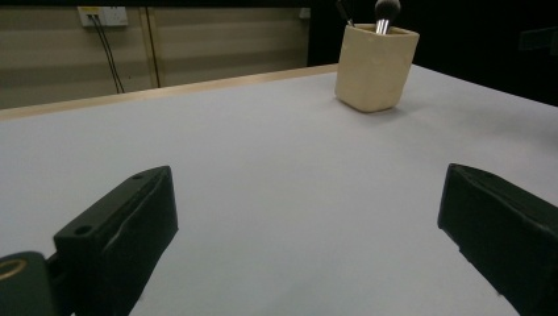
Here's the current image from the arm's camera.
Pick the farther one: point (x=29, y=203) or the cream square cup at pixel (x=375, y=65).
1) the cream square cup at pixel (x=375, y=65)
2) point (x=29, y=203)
1
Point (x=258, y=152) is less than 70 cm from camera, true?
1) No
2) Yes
2
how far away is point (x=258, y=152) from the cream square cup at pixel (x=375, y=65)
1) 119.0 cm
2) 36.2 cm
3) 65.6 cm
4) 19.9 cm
4
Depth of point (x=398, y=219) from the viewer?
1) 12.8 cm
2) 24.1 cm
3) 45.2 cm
2
